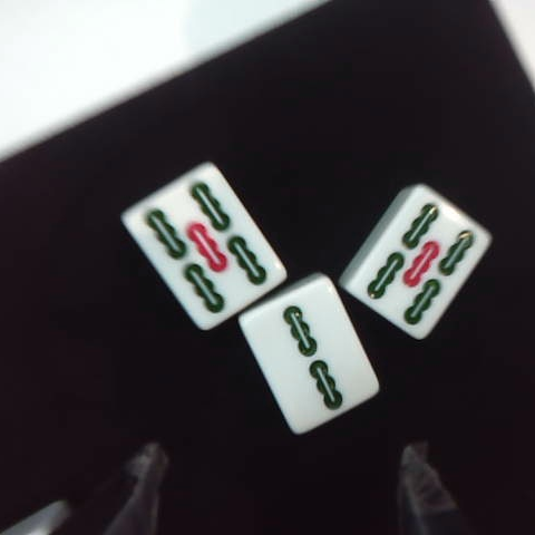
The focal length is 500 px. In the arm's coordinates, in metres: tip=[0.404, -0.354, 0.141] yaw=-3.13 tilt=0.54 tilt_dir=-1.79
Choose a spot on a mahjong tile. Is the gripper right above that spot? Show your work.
Mahjong tile: at (194, 229)
Going straight down, the gripper lands at: (267, 390)
Gap right in the image ≈ -0.023 m
Gap up in the image ≈ 0.051 m
Image right, in the arm's axes = (cos(yaw), sin(yaw)) = (cos(-3.13), sin(-3.13)) = (-1.000, -0.012)
Image up, in the arm's axes = (-sin(yaw), cos(yaw)) = (0.012, -1.000)
Move = gap right × image right + gap up × image up = -0.023 × (-1.000, -0.012) + 0.051 × (0.012, -1.000) = (0.024, -0.051) m
New position = tip + move = (0.404, -0.354) + (0.024, -0.051) = (0.428, -0.405) m
Length of the move = √(0.024² + (-0.051)²) = 0.056 m
Lined up (within 0.02 m)? 0.056 ≥ 0.02, so no
